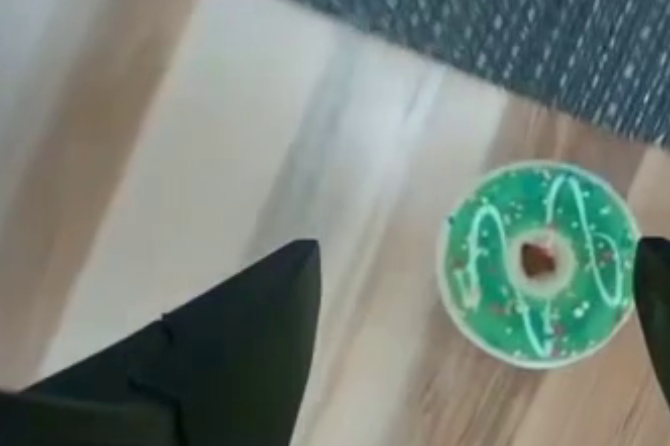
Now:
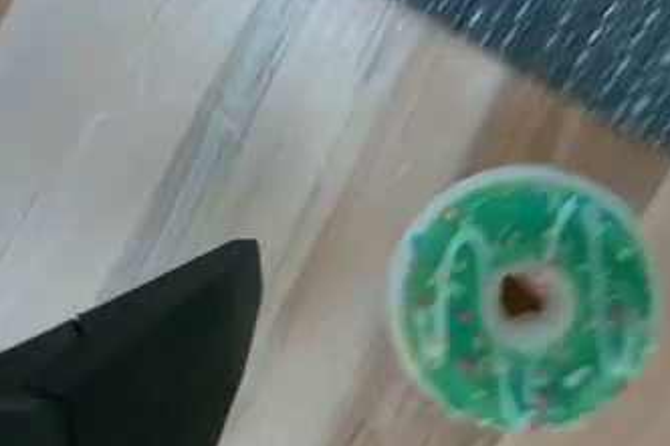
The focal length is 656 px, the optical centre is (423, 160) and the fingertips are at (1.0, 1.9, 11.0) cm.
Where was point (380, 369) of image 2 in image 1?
[439, 337]
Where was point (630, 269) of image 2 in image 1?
[612, 222]
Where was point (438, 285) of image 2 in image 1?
[470, 249]
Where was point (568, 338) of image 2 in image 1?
[573, 281]
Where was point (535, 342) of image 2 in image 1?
[550, 288]
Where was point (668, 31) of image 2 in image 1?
[626, 51]
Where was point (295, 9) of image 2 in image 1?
[352, 72]
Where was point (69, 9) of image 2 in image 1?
[196, 93]
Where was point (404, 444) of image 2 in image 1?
[464, 398]
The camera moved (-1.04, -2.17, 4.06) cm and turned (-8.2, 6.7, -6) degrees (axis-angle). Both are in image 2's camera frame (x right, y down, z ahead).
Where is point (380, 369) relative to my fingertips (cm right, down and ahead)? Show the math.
Match in image 1: (439, 337)
Lens distortion: small
Without the rotation = (439, 337) rotated by (8.2, -6.7, 6) degrees = (349, 237)
Disparity in y = 237 - 369 = -132 px
Pixels from centre = 237 - 160 = 77 px
Depth = (focal length · move down - pixels from centre · move ahead) / disparity = (656 · (-2.17) - 77 · 4.06) / (-132) = (-1423.52 - 312.62) / (-132) = -1736.14 / (-132) = 13.2 cm
Right of the camera = (x - centre x) · depth / focal length = (380 - 423) · 13.2 / 656 = -0.9 cm
Down from the camera = (y - centre y) · depth / focal length = (369 - 160) · 13.2 / 656 = 4.2 cm
From the fingertips = (right, down, depth) - fingertips = (-0.9, 4.2, 13.2) - (1.0, 1.9, 11.0) = (-1.9, 2.3, 2.2) cm
If I closed now, would that point be between the fingertips? no
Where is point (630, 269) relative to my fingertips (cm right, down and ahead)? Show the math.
Match in image 1: (612, 222)
Lens distortion: small
Without the rotation = (612, 222) rotated by (8.2, -6.7, 6) degrees = (528, 142)
Disparity in y = 142 - 269 = -127 px
Pixels from centre = 142 - 160 = -18 px
Depth = (focal length · move down - pixels from centre · move ahead) / disparity = (656 · (-2.17) - (-18) · 4.06) / (-127) = (-1423.52 - (-73.08)) / (-127) = -1350.44 / (-127) = 10.6 cm
Right of the camera = (x - centre x) · depth / focal length = (630 - 423) · 10.6 / 656 = 3.3 cm
Down from the camera = (y - centre y) · depth / focal length = (269 - 160) · 10.6 / 656 = 1.8 cm
From the fingertips = (right, down, depth) - fingertips = (3.3, 1.8, 10.6) - (1.0, 1.9, 11.0) = (2.3, -0.1, -0.4) cm
If I closed now, would that point be between the fingertips? maybe
